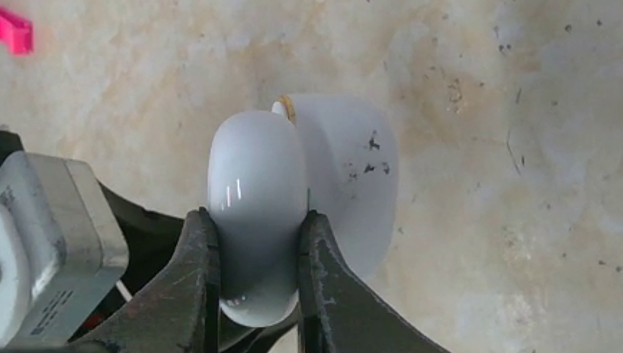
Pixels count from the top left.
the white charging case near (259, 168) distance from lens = 12.9cm
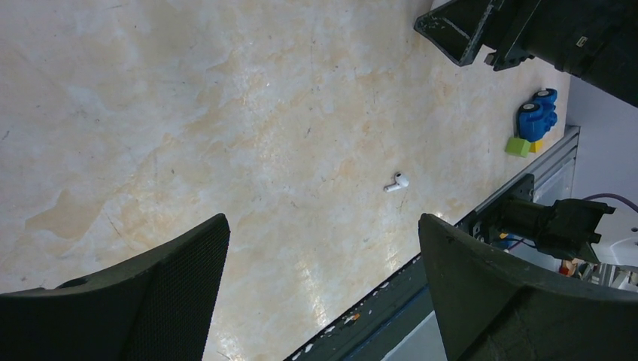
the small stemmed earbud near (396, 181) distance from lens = 38.3cm
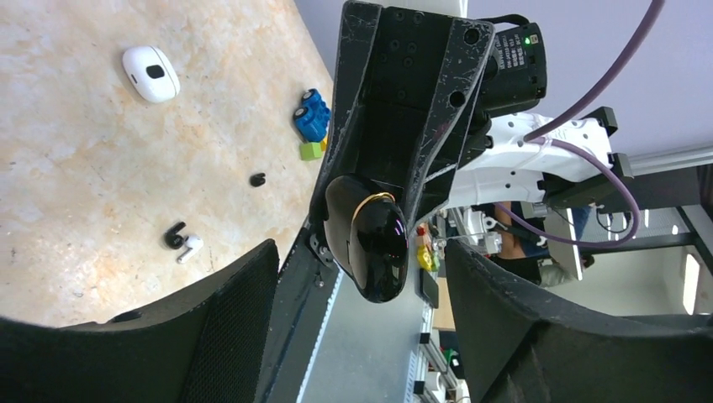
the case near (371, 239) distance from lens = 13.6cm
